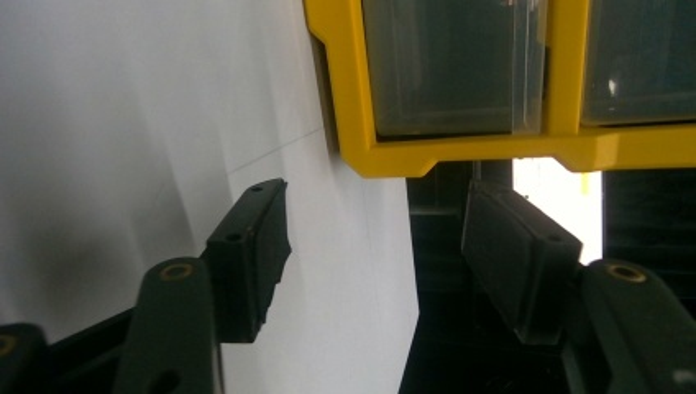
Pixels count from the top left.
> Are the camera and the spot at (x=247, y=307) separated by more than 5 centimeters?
yes
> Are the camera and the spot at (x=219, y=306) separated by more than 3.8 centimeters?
yes
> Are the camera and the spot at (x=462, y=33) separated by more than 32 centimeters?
no
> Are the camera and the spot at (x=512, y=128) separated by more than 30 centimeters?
no
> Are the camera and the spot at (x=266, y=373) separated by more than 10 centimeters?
yes
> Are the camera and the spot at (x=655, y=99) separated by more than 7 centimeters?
yes
